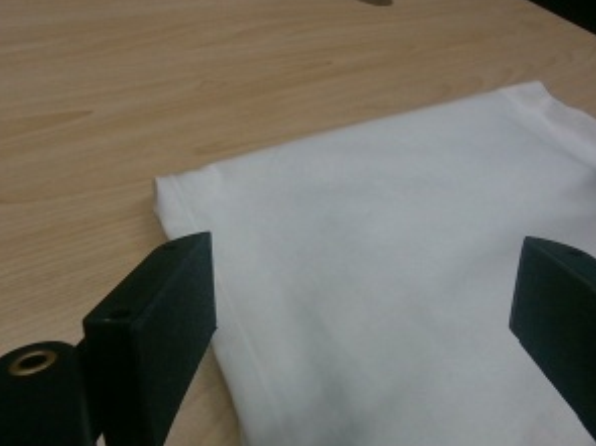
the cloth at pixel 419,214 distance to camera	8 inches
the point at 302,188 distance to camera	8 inches
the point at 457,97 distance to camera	13 inches
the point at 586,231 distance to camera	9 inches
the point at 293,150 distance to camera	9 inches
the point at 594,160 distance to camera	11 inches
